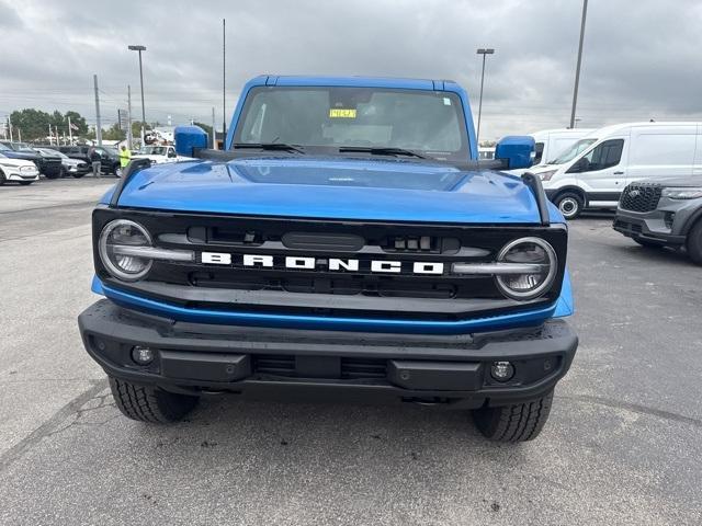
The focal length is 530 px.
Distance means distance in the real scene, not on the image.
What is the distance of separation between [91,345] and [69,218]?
11.3 metres

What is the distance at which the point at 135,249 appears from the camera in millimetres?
2176

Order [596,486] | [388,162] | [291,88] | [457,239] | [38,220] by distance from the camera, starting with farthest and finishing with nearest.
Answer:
[38,220]
[291,88]
[388,162]
[596,486]
[457,239]

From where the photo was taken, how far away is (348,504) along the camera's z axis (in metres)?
2.34

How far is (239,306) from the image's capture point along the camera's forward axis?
2121mm

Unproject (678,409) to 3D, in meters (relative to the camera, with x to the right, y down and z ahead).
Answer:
(2.03, 0.91, 3.30)

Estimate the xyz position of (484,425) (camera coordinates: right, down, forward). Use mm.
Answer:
(709, 867, 2836)

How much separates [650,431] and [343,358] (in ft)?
6.73

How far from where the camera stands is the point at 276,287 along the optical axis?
2.15 m

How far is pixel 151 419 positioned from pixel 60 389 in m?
1.00

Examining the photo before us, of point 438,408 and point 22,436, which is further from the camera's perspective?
point 22,436

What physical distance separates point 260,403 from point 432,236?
169 cm

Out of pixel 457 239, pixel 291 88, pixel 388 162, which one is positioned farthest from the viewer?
pixel 291 88

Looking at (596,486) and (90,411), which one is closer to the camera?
(596,486)

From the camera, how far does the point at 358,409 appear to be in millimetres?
3174

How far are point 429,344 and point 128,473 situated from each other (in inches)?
62.1

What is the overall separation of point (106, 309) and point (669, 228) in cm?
814

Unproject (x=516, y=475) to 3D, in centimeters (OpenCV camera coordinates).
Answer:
(80, 103, 258)

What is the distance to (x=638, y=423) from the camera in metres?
3.11

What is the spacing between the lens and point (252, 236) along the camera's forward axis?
2.11 metres

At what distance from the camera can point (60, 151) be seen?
31562 mm

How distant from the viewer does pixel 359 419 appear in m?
3.05

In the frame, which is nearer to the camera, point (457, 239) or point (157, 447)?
point (457, 239)
